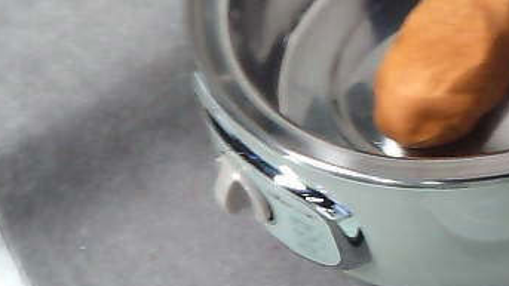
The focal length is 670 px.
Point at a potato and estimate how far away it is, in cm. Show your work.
Pixel: (453, 61)
Edge pixels: (402, 26), (505, 94)
Size in the image = sqrt((505 - 402)**2 + (94 - 26)**2) = 123 px
Physical size ~ 5.9 cm
Depth = focal length * physical size / size in the image = 670 * 5.9 / 123 = 32.1 cm
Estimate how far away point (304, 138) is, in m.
0.271
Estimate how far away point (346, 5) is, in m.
0.389
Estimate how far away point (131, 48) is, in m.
0.511
